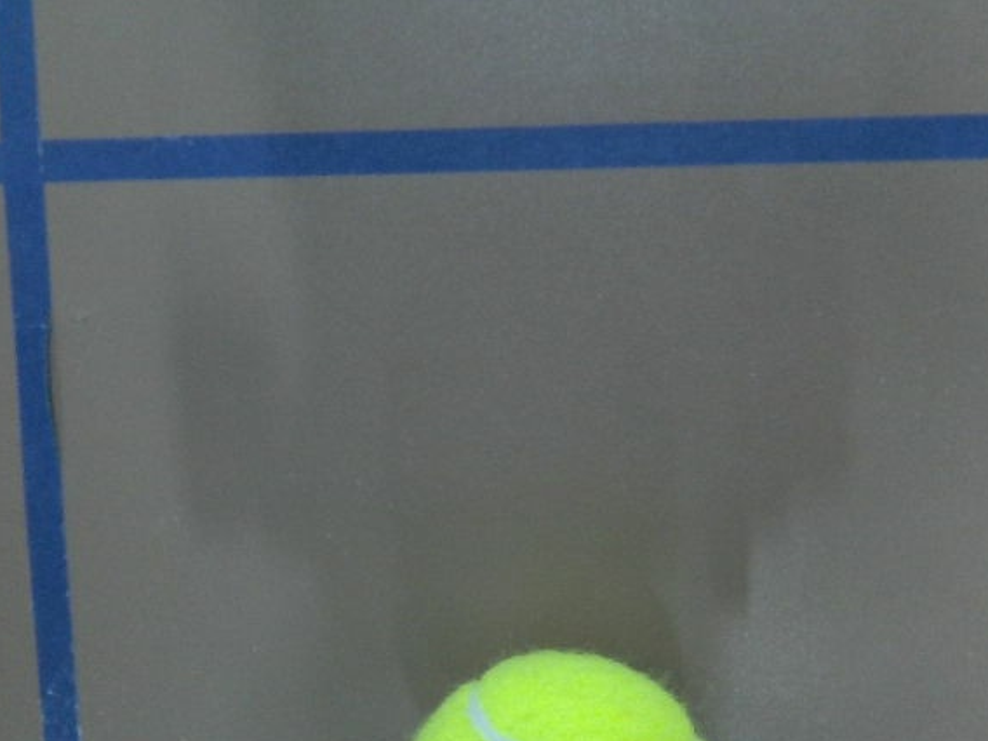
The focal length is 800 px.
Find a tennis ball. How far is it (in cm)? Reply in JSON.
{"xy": [555, 727], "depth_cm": 14.8}
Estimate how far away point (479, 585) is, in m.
0.195
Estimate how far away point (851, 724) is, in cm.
19.6
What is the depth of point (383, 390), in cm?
19.1
